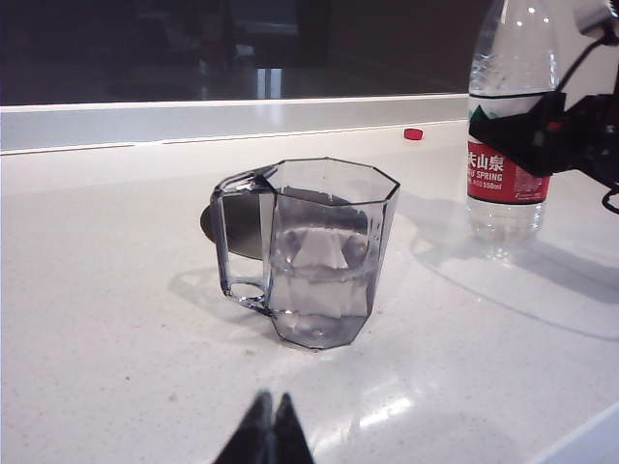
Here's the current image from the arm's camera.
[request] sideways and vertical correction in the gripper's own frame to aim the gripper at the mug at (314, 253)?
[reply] Right: 0.6cm / down: 4.9cm.
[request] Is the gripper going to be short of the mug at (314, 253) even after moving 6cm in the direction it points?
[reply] Yes.
